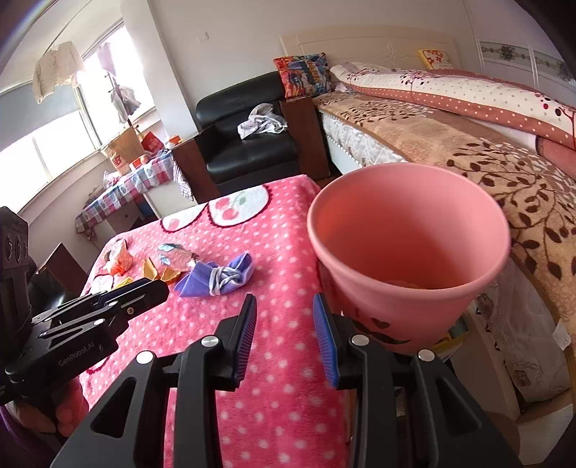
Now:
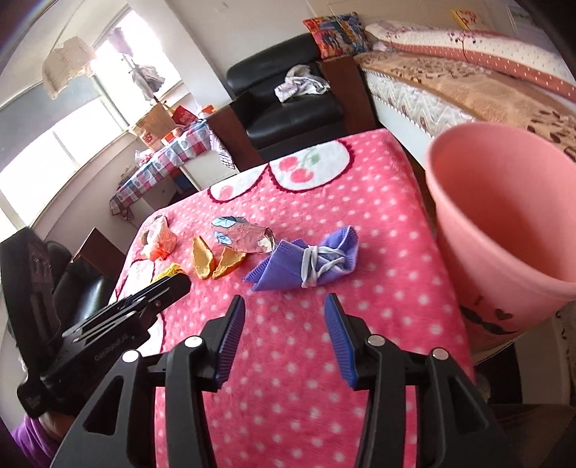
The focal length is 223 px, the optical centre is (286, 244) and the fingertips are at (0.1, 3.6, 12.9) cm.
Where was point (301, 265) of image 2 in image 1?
[209, 279]
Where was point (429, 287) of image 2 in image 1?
[293, 296]
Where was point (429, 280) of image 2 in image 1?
[295, 291]
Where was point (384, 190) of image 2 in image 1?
[283, 227]
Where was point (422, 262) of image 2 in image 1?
[293, 279]
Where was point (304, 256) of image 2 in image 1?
[211, 272]
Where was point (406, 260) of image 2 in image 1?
[282, 277]
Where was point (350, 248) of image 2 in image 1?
[245, 269]
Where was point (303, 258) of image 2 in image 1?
[211, 274]
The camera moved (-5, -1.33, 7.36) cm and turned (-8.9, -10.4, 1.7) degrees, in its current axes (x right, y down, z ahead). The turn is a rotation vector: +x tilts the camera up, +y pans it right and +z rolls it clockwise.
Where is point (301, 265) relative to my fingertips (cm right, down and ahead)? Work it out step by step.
In image 1: (209, 279)
Lens distortion: too large to triangulate
Depth by eye ≈ 16.6 cm
Right of the camera = (x - centre x) × depth / focal length = (301 - 286) × 16.6 / 223 = 1.1 cm
Down from the camera = (y - centre y) × depth / focal length = (265 - 244) × 16.6 / 223 = 1.6 cm
From the fingertips = (right, down, depth) - fingertips = (1.1, 1.6, 16.6) - (0.1, 3.6, 12.9) = (1.0, -2.0, 3.7) cm
Between the fingers? no
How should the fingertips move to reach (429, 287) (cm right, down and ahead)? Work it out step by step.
In image 1: (293, 296)
Lens distortion: too large to triangulate
Depth by eye ≈ 12.2 cm
Right of the camera ≈ 9.4 cm
Down from the camera ≈ 2.8 cm
From the fingertips = (right, down, depth) - fingertips = (9.4, 2.8, 12.2) - (0.1, 3.6, 12.9) = (9.3, -0.8, -0.7) cm
Between the fingers? no
